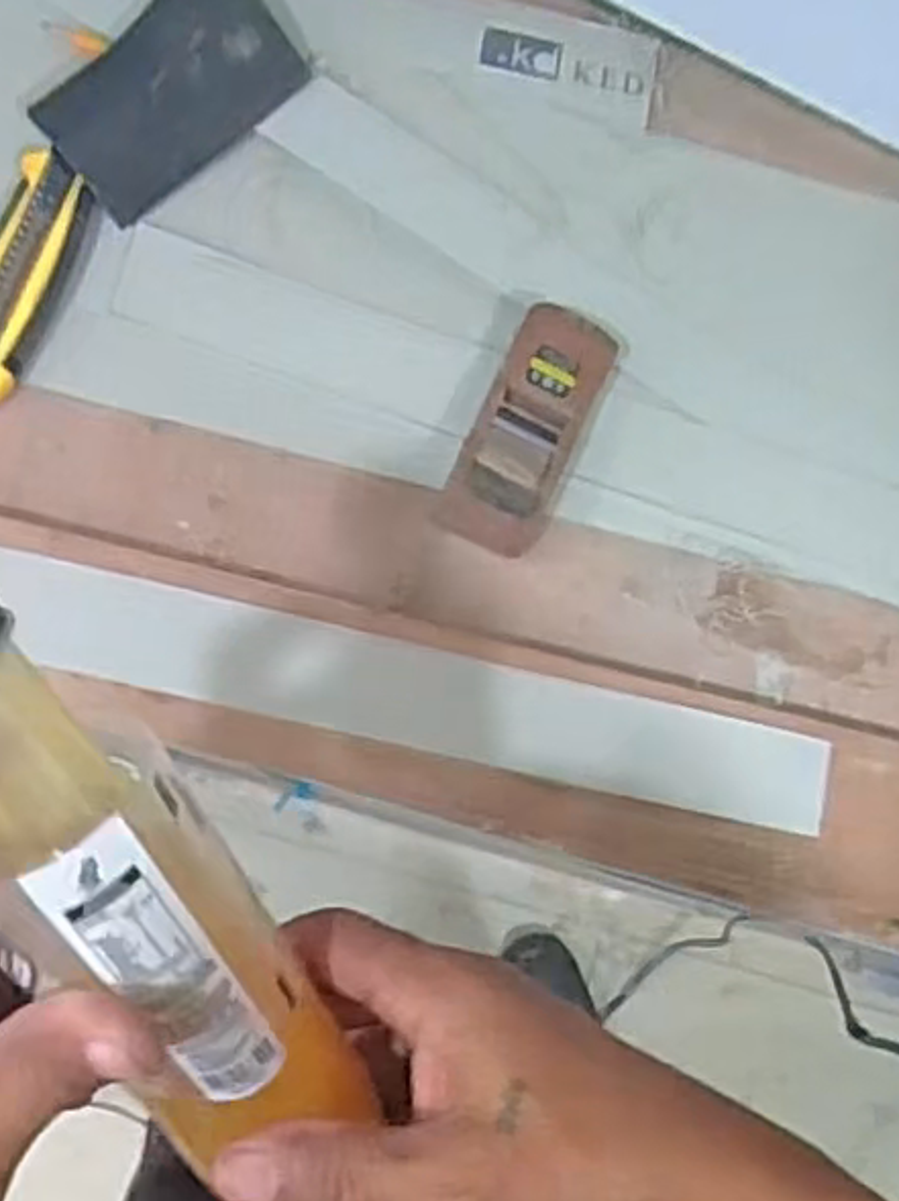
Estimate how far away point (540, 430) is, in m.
0.539
